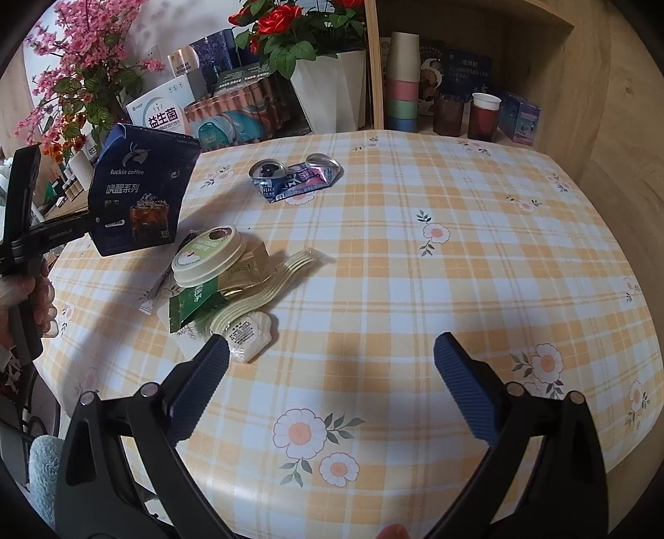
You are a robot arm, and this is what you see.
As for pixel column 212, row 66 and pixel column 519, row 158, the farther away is pixel column 212, row 66.
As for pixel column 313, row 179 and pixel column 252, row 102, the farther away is pixel column 252, row 102.
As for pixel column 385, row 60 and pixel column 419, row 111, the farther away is pixel column 419, row 111.
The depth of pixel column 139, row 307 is 9.4 in.
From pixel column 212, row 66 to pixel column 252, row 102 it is 11.5 in.
